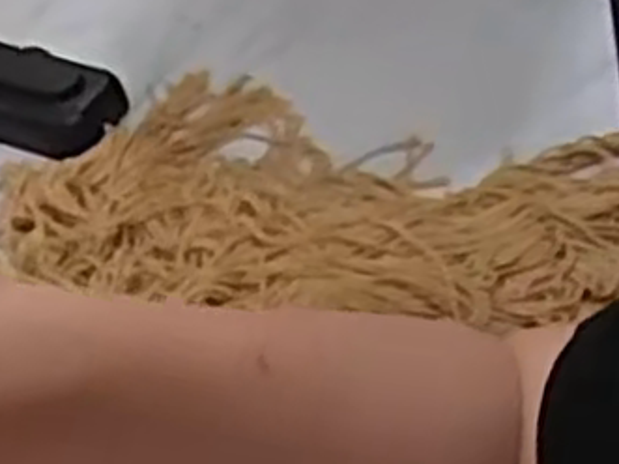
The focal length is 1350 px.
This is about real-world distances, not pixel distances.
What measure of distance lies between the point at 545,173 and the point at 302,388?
0.29m

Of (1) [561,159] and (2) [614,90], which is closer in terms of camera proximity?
(1) [561,159]

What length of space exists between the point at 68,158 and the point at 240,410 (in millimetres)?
355

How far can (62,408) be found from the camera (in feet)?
0.80

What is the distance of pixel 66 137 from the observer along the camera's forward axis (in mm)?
628

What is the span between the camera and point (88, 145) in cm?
63.4

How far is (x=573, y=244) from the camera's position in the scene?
534 mm

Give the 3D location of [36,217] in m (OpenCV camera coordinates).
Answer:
(-0.116, -0.006, 0.583)

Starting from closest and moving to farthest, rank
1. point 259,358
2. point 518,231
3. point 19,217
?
point 259,358 < point 518,231 < point 19,217

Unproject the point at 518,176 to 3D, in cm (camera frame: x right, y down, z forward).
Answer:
(9.0, -2.4, 57.1)

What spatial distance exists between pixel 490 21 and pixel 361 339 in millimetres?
369

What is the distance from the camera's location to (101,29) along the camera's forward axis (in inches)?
27.47

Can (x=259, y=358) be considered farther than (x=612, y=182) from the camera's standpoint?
No

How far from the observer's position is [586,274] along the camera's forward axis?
20.75 inches

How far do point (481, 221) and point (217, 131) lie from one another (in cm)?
14.8

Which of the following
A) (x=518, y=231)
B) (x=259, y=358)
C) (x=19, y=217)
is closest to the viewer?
(x=259, y=358)

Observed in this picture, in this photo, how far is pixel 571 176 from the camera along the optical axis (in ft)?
1.88

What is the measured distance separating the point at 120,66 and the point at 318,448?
42.6 cm

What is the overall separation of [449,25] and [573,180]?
150mm

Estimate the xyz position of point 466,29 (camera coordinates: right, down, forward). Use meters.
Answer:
(0.080, -0.104, 0.682)

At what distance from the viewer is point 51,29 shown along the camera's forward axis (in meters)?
0.70

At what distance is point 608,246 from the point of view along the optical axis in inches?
21.13

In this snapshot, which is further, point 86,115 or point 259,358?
point 86,115
